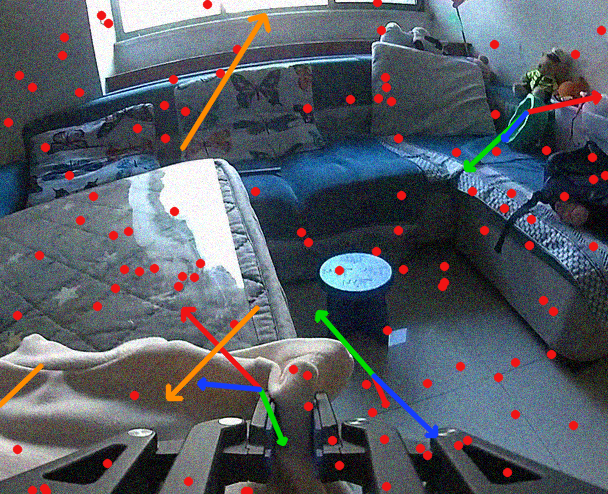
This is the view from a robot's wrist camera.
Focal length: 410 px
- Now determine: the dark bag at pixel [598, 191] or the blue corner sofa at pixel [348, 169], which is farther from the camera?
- The blue corner sofa
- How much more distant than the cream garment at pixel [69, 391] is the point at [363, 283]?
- About 0.96 m
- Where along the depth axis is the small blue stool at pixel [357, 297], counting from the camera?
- About 1.09 m
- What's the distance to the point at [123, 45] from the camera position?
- About 2.23 m
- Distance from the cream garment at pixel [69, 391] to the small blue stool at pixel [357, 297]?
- About 0.97 m
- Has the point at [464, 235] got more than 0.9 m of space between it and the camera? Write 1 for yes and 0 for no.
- 1
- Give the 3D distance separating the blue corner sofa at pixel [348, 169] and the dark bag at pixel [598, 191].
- About 0.88 m
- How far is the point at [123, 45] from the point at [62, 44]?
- About 0.66 m
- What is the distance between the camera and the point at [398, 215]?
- About 1.47 m
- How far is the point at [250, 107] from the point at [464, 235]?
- About 1.06 m
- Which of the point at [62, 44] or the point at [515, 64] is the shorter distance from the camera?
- The point at [62, 44]
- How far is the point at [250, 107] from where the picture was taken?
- About 1.77 m
